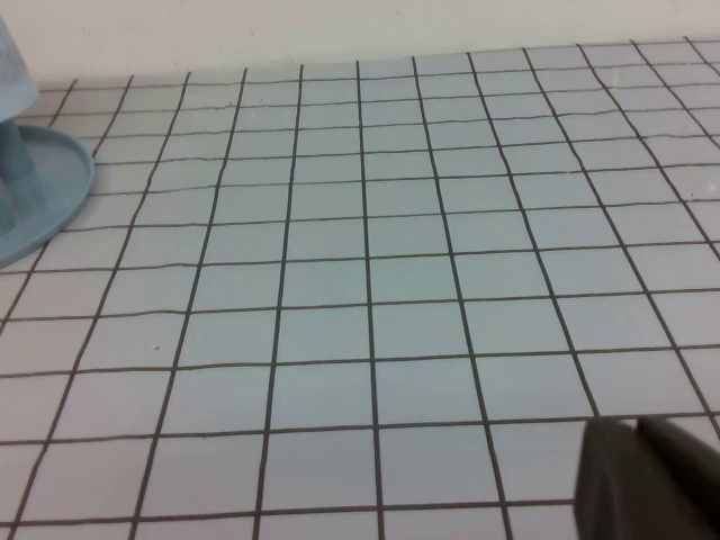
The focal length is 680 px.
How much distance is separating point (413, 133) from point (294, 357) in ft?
0.726

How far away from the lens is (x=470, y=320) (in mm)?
346

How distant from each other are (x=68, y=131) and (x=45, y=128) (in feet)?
0.068

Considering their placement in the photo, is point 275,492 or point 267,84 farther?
point 267,84

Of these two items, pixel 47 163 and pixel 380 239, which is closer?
pixel 380 239

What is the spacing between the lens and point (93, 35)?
0.544 m

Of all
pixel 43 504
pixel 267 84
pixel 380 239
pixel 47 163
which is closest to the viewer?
pixel 43 504

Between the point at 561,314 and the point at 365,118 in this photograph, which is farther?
the point at 365,118

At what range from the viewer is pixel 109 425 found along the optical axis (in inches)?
11.98

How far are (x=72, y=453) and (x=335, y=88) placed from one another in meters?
0.349

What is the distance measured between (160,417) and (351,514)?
9.8cm

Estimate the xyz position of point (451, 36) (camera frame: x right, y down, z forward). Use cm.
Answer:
(8.3, -20.1, 56.8)

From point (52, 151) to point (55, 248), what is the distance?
0.342ft

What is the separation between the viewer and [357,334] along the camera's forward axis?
0.341 meters

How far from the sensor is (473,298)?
14.08 inches

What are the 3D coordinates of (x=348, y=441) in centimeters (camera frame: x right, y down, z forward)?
(-0.1, 7.1, 29.4)

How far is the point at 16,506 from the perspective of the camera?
0.276 metres

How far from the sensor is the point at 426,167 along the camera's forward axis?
1.482 feet

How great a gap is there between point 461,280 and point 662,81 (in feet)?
0.942

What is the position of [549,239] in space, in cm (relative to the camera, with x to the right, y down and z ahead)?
(11.4, -2.3, 39.3)

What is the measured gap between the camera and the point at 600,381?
12.43 inches

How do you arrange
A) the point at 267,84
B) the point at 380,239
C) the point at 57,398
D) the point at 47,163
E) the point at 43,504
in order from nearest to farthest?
1. the point at 43,504
2. the point at 57,398
3. the point at 380,239
4. the point at 47,163
5. the point at 267,84

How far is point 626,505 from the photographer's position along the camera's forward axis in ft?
0.282
